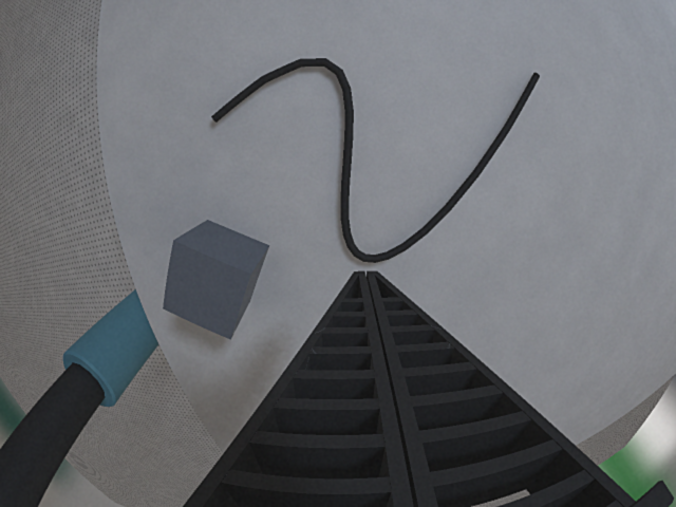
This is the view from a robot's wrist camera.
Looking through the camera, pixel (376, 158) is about 7 inches away.
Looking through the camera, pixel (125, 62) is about 5 inches away.
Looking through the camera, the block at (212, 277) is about 6 inches away.
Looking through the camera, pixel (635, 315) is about 9 inches away.
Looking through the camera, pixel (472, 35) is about 6 inches away.
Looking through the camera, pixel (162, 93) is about 6 inches away.
